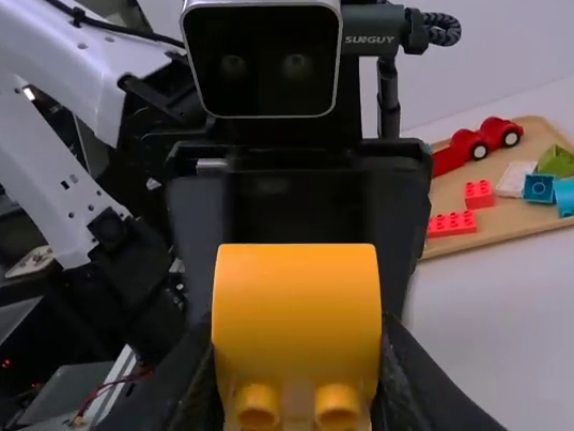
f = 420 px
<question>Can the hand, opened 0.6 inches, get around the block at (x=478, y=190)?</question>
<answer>No</answer>
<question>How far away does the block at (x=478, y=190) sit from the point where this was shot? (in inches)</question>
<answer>About 20.4 inches</answer>
